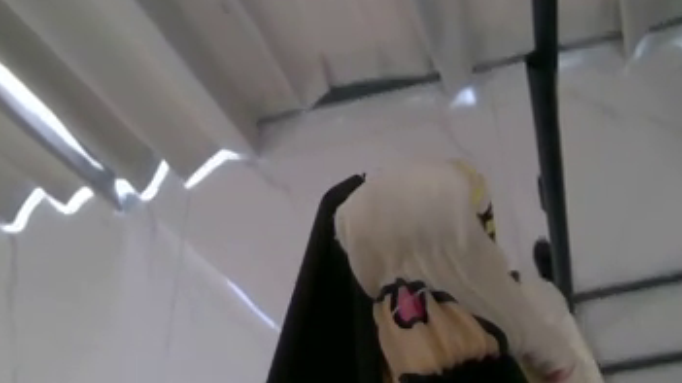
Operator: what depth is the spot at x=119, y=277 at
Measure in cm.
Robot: 154
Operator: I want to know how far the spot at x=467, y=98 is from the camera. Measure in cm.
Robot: 154
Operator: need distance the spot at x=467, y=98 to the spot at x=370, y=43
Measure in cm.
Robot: 27
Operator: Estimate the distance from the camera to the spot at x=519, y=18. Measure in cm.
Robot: 146
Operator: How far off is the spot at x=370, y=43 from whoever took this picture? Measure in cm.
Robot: 154
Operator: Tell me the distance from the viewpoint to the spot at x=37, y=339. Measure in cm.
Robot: 151
